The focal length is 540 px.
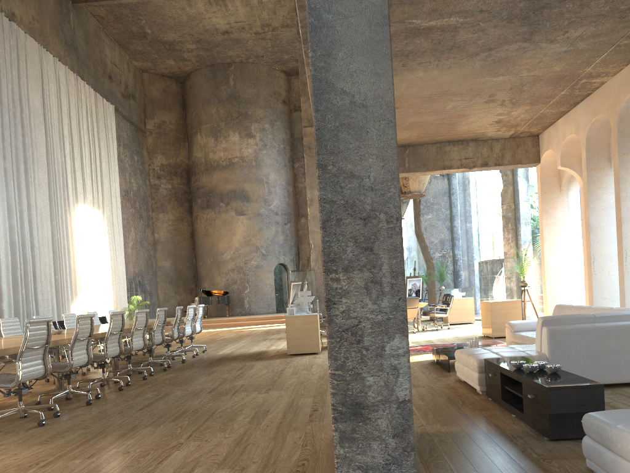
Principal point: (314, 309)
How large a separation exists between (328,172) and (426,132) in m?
7.44

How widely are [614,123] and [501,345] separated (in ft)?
12.4

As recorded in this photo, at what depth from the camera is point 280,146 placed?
81.7 feet

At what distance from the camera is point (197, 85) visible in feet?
80.4

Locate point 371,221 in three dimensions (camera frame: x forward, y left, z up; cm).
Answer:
(294, -31, 48)

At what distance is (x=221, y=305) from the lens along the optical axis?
24.5 metres

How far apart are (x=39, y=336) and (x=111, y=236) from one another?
50.1 ft

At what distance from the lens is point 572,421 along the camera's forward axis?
358cm

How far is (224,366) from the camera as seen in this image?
28.9ft

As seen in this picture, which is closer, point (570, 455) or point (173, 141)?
point (570, 455)

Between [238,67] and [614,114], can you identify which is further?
[238,67]

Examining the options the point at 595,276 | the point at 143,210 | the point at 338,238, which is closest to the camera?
the point at 338,238

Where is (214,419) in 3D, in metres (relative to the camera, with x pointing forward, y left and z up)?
(4.96, 0.92, -1.00)

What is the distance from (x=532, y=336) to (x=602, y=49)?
3.62 m

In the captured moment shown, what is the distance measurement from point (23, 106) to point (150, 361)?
9.67 metres

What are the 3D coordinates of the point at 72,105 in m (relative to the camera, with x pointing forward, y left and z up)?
(17.16, 7.70, 6.47)

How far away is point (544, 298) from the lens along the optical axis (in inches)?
417

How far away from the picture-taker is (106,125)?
19.8m

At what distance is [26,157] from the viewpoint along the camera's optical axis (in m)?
14.3

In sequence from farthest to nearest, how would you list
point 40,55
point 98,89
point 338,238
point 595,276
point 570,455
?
point 98,89 → point 40,55 → point 595,276 → point 570,455 → point 338,238

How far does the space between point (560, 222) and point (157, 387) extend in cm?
807

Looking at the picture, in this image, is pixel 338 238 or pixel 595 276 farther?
pixel 595 276

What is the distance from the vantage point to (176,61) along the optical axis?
23.5 meters
